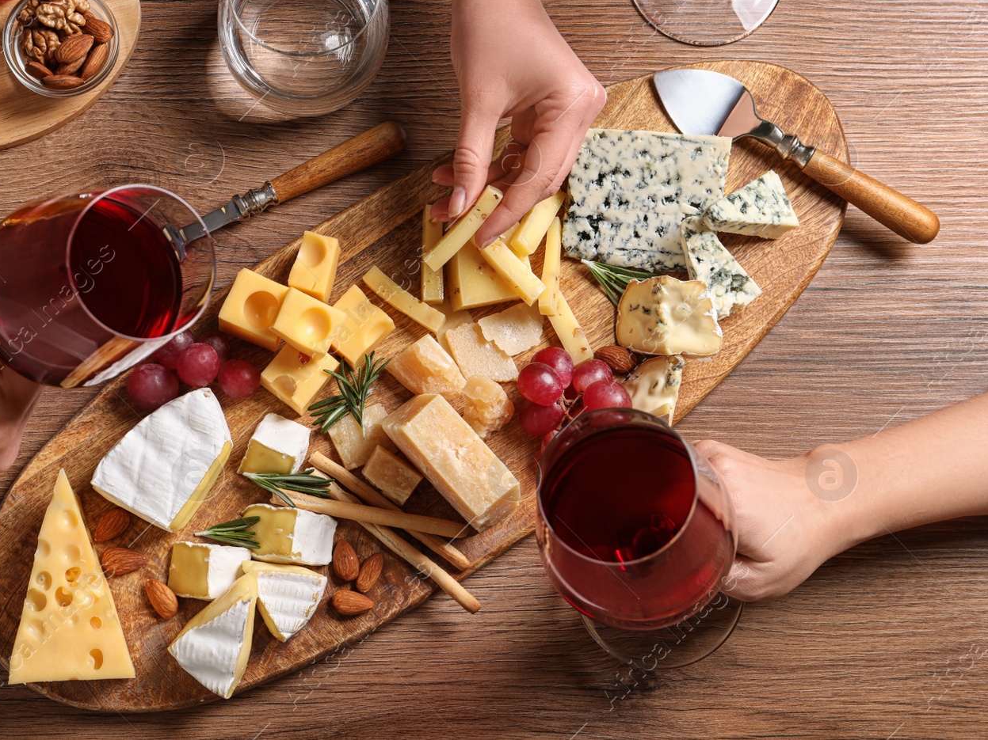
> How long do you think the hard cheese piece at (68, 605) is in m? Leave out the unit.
0.118
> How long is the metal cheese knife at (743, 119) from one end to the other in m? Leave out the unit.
0.197
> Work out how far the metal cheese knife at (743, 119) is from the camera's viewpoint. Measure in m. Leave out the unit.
0.689
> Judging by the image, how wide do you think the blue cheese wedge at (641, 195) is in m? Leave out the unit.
0.098
